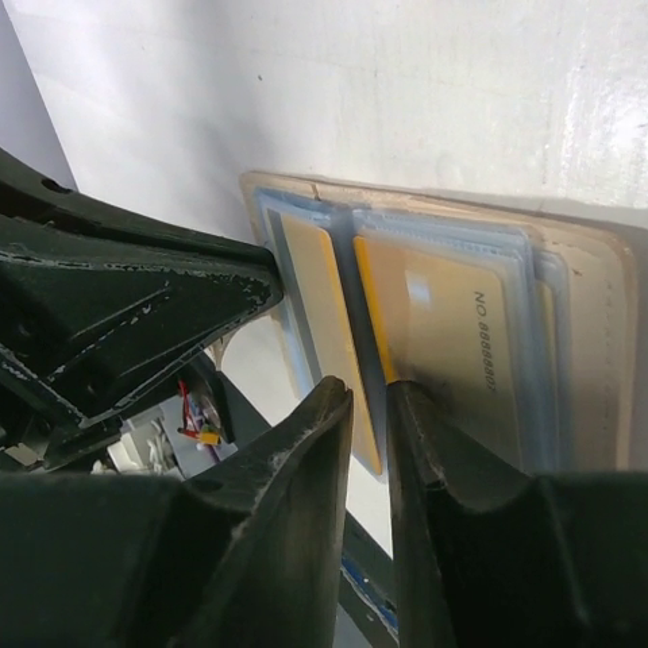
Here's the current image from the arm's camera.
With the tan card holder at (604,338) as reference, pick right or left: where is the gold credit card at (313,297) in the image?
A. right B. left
B.

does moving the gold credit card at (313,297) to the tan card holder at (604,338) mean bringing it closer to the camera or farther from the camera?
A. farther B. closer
B.

